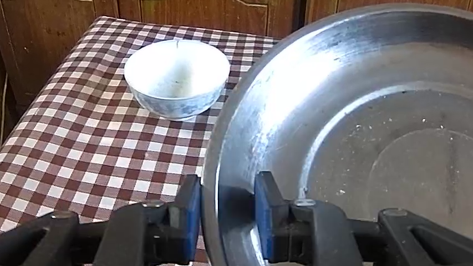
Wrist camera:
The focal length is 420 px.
Can you estimate how wide the white bowl at (177, 85) actually is, in millimetres? A rough figure will do.
125
which one is more distant the large steel basin at (426, 156) or the checked table at (98, 151)
checked table
Estimate the distance that separates the checked table at (98, 151) and the white bowl at (177, 85). In millimetres, please. A rough figure will do.
144
